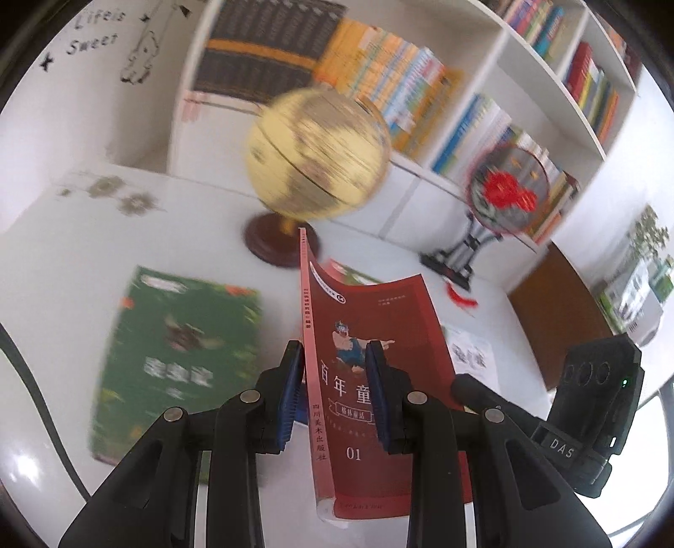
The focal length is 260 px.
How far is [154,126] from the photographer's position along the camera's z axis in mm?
1521

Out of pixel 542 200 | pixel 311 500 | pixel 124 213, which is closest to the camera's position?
pixel 311 500

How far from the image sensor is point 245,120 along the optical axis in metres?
0.382

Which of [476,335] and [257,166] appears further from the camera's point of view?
[476,335]

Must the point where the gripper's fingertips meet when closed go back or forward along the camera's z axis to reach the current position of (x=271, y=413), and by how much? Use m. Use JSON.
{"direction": "back", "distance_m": 0.057}

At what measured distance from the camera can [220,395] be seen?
210 millimetres

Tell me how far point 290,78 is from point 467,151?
39.7 centimetres

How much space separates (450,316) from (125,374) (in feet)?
1.789

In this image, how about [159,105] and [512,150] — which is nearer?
[512,150]

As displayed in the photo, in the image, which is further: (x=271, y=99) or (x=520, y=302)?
(x=520, y=302)

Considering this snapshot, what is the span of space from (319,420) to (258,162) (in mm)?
280

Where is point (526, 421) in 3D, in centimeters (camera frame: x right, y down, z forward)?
(12.4, 9.0, 11.4)

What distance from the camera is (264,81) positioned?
1.132 ft

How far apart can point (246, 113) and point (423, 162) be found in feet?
1.146

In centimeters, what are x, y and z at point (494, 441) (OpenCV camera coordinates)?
(4.6, 4.6, 5.3)

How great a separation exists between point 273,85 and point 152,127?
206.1 cm

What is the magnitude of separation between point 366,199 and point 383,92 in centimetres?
25.8

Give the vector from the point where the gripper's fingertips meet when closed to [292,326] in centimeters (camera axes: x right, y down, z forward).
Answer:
(-5.5, 2.5, 20.2)

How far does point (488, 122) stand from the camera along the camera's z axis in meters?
0.415

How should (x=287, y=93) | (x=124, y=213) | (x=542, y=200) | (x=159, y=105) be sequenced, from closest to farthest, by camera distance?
1. (x=124, y=213)
2. (x=287, y=93)
3. (x=542, y=200)
4. (x=159, y=105)

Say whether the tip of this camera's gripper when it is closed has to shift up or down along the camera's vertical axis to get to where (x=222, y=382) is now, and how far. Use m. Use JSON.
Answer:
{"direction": "down", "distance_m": 0.062}

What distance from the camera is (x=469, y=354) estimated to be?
423 millimetres

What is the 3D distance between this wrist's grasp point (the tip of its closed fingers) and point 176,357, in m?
0.182

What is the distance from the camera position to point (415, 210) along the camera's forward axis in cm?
53.7

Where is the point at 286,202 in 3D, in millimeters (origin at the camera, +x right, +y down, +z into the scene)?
(-57, -94, 298)

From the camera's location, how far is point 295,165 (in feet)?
0.850

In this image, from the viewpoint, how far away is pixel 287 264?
39.9 centimetres
